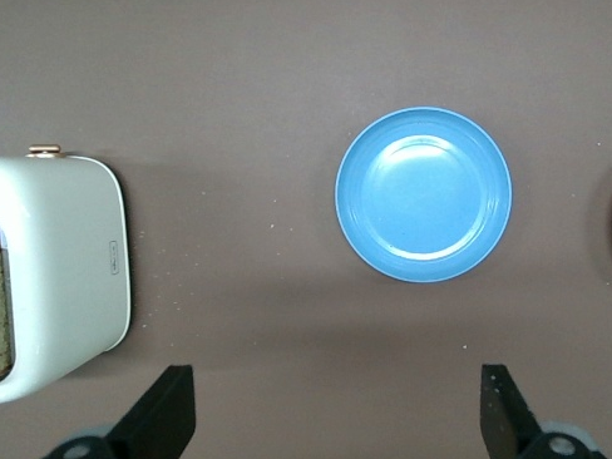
To aim the arm at the toaster at (49, 205), jog it 11.3 inches to the left and 1.0 inches up.
Along the camera's viewing axis, the blue plate at (423, 184) is 22.1 inches out.
For a straight-on approach to the blue plate at (423, 184), shift the end effector 2.8 inches to the right and 1.3 inches up.
Moving straight along its axis, the tool tip reaches the level of the toaster at (49, 205) after 11.2 inches.
